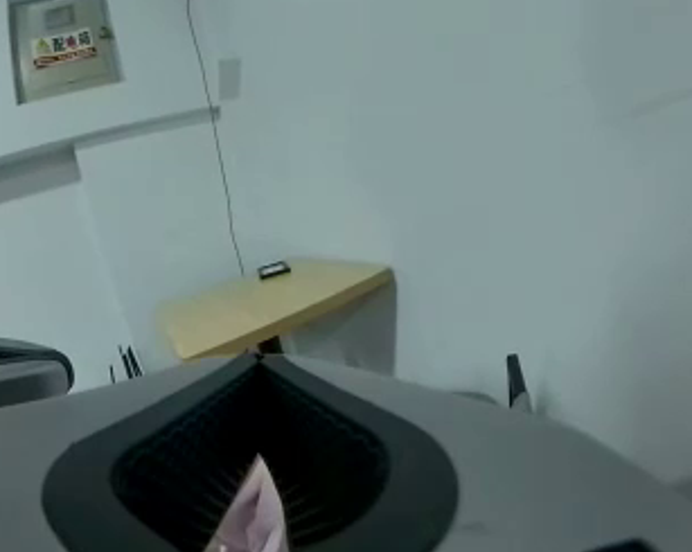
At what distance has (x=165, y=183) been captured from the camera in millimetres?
1201

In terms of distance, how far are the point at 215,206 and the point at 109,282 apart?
21.74 inches

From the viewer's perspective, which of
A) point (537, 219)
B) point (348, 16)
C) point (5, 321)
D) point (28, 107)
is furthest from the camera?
point (5, 321)

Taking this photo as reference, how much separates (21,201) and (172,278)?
70.9 cm

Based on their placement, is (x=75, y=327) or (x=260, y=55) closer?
(x=260, y=55)

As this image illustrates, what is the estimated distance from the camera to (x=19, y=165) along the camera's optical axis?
0.897m

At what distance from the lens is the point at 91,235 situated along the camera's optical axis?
3.688 ft

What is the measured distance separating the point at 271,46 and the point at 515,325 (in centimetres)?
107.8

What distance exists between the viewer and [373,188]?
2.984 feet

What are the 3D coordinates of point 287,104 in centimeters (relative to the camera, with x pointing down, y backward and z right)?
(-56.4, -100.9, -18.2)

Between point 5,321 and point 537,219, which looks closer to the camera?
point 537,219

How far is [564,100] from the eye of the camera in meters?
0.472

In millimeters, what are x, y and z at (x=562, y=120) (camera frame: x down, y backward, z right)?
(-229, -491, 369)

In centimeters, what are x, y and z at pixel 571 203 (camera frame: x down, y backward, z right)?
(-10.2, -54.9, 39.4)

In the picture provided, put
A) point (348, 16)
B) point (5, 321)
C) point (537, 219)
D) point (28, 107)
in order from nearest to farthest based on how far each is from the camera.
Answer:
point (537, 219) < point (348, 16) < point (28, 107) < point (5, 321)

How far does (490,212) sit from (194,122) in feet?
3.923

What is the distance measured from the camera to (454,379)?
0.973 meters

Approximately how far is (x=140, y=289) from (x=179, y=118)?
0.739 metres

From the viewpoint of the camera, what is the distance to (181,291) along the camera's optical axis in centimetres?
130.7

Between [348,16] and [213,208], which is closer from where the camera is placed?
[348,16]

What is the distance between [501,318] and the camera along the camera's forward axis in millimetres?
771

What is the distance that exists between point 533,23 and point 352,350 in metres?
1.189

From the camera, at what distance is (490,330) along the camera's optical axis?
2.651 feet
